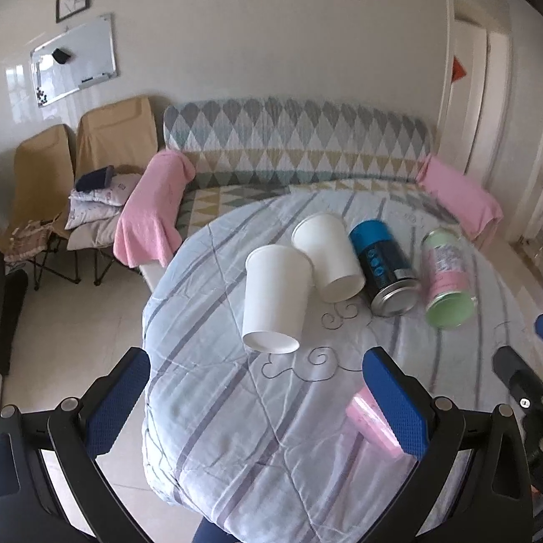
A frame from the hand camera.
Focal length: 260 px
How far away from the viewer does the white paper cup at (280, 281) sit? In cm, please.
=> 23.4 centimetres
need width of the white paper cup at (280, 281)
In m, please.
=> 0.058 metres
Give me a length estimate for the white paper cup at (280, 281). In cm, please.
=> 10.3 centimetres
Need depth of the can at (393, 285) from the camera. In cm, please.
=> 23.6 centimetres
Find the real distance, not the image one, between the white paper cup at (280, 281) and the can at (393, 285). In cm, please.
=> 11.9 centimetres
